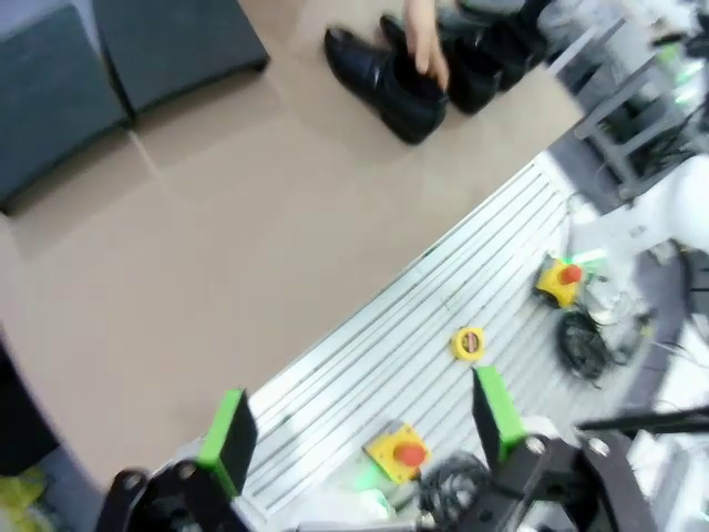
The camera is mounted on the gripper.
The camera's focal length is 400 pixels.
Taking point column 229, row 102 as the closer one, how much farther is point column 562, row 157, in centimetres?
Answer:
165.7 centimeters.
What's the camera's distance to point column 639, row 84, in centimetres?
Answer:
174.3 centimeters.
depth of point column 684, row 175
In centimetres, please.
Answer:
54.0 centimeters.
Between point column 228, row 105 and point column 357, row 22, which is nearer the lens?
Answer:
Point column 228, row 105.
